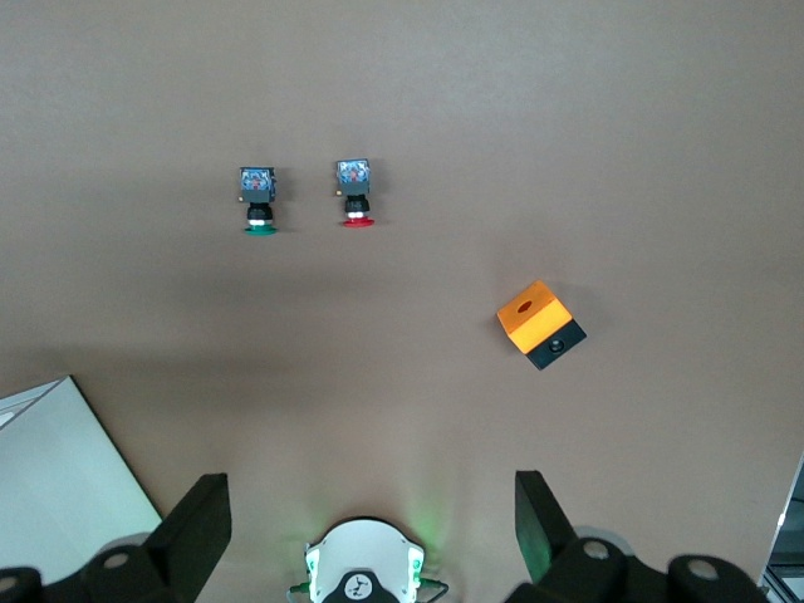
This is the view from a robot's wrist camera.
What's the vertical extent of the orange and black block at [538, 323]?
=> ~7.6 centimetres
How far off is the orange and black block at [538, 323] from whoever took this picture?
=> ~57.1 centimetres
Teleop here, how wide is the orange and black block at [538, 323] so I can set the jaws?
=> ~7.1 centimetres
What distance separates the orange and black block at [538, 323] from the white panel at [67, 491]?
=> ~61.1 centimetres
